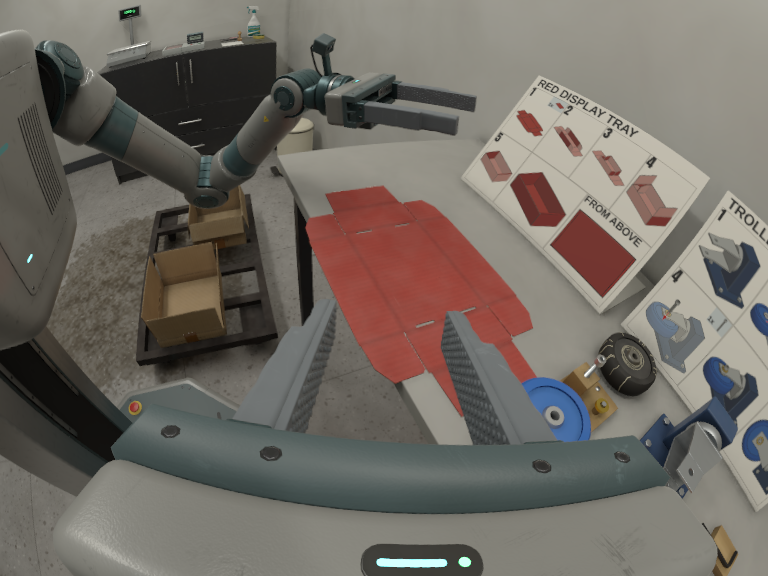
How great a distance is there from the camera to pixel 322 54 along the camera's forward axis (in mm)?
416

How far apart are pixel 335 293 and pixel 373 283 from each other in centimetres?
5.7

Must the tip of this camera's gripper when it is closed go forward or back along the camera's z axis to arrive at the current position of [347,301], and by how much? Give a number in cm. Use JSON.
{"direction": "forward", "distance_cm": 26.3}

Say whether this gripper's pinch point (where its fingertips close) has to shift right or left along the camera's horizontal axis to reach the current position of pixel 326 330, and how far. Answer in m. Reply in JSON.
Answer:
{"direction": "left", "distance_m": 0.030}

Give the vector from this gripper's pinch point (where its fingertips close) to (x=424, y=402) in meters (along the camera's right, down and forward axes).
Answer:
(0.041, 0.106, 0.175)

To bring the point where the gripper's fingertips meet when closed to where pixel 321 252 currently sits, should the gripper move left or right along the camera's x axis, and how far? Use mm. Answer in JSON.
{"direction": "left", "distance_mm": 97}

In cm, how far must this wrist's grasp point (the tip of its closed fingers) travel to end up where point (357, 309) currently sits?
25.9

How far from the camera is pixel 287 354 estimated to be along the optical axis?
13.2cm

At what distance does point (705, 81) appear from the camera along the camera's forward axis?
37.1 centimetres

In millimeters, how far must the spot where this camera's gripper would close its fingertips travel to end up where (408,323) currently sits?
252

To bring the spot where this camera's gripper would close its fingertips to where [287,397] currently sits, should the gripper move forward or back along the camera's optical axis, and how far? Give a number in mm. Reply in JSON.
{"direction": "back", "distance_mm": 102}

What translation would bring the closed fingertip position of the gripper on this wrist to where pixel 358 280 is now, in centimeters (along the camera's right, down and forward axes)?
(-3.9, -3.2, 29.3)

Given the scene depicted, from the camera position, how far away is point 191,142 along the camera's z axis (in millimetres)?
2210

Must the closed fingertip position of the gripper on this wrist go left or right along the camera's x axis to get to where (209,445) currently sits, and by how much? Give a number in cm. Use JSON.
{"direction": "left", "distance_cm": 4.0}

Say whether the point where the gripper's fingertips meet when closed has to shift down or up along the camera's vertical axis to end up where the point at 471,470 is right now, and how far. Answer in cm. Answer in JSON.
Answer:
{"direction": "down", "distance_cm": 1.7}

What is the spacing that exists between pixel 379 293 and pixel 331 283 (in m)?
0.068

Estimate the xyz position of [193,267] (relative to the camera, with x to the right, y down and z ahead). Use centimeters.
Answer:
(-78.5, -8.4, 133.4)

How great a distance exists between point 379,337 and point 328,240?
19.7 centimetres

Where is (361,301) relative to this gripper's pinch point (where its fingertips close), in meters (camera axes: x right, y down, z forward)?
(-0.033, -0.003, 0.266)

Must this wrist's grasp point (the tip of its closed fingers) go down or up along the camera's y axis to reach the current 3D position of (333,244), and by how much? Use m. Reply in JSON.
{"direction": "up", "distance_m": 0.089}
